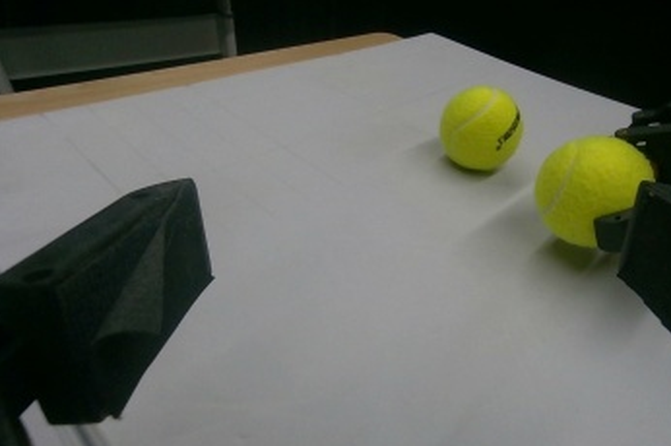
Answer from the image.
* **gripper opening for the tennis ball at (594, 171):** 61 mm
* **the tennis ball at (594, 171) distance from viewpoint:** 226 mm
